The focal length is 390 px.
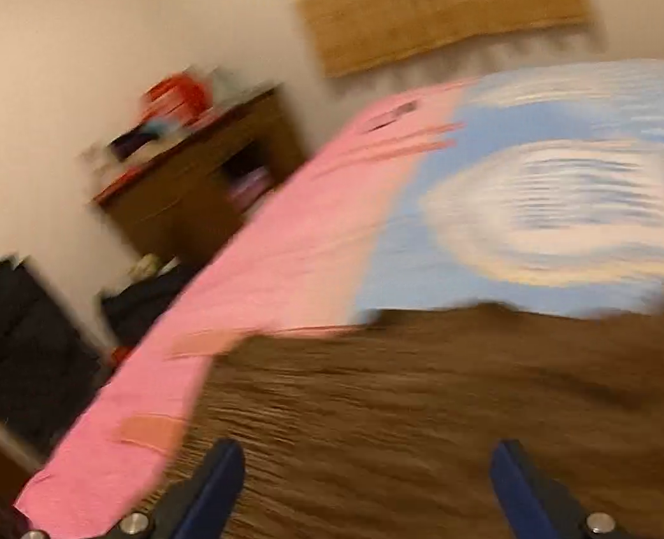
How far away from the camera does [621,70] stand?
2.401 ft

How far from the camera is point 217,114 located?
1.822 meters

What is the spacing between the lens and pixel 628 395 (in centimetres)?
16.4

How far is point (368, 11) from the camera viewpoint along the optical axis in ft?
5.454

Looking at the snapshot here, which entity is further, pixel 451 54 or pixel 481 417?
pixel 451 54

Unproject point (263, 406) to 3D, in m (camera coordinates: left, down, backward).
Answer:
(0.055, 0.106, -0.292)

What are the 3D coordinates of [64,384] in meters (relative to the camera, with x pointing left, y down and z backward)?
(1.074, 0.389, -1.244)

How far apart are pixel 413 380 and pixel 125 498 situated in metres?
0.272

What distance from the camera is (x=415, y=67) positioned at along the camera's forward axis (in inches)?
72.32

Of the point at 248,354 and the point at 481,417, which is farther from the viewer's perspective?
the point at 248,354

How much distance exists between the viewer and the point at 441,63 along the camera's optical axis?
5.816ft

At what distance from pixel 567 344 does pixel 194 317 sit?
0.417 metres

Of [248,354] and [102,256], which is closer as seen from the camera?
[248,354]

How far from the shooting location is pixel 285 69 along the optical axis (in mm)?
2071

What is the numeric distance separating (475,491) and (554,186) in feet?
1.125

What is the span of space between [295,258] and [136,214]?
55.89 inches

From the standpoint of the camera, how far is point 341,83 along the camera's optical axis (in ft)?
6.665

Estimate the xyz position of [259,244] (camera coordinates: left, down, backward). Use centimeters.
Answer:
(10.6, -3.8, -56.8)

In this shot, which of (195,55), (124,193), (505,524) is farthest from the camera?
(195,55)

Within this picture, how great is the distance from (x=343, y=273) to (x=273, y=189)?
5.900 feet

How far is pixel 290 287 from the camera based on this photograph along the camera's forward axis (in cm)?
42.2

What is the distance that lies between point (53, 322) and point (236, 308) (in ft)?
4.220

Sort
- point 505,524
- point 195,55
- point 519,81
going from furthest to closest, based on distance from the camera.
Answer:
point 195,55, point 519,81, point 505,524
